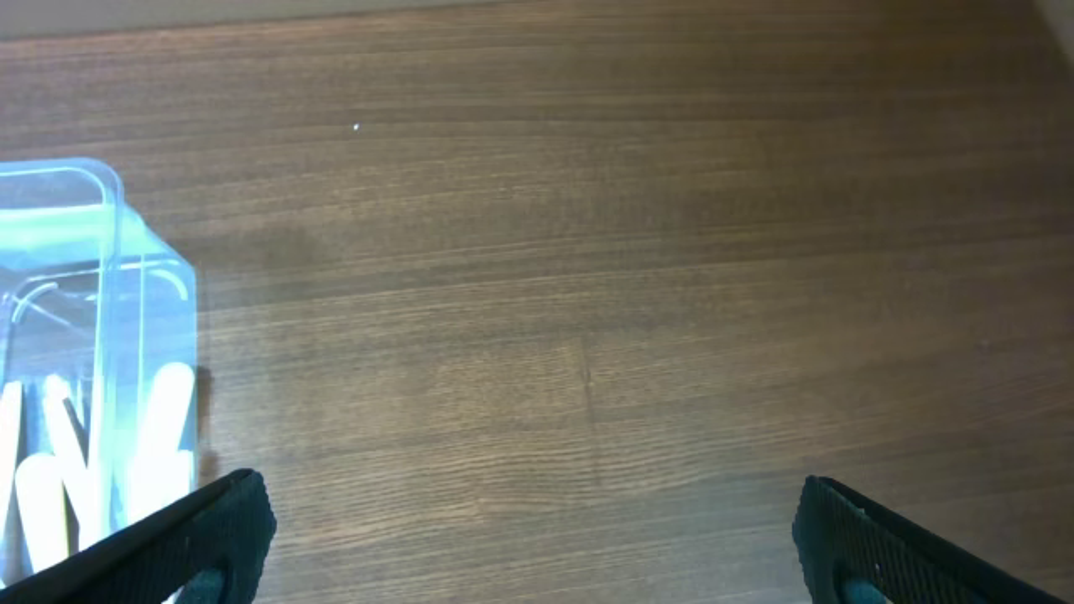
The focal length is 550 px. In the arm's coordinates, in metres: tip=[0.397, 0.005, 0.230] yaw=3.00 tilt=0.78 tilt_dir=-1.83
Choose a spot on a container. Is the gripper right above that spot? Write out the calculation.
Container: at (118, 317)
Spot straight below the gripper: (488, 495)
Offset right in the picture ≈ -0.174 m
Offset up in the picture ≈ 0.075 m
Picture right, in the arm's axes = (cos(yaw), sin(yaw)) = (cos(3.00), sin(3.00)) = (-0.990, 0.141)
Picture up, in the arm's axes = (-sin(yaw), cos(yaw)) = (-0.141, -0.990)
Move = offset right * picture right + offset up * picture up = -0.174 * (-0.990, 0.141) + 0.075 * (-0.141, -0.990) = (0.162, -0.099) m
Target = tip + move = (0.397, 0.005) + (0.162, -0.099) = (0.559, -0.094) m
Length of the move = sqrt(0.162^2 + (-0.099)^2) = 0.190 m
Lined up (within 0.02 m)? 0.190 >= 0.02, so no
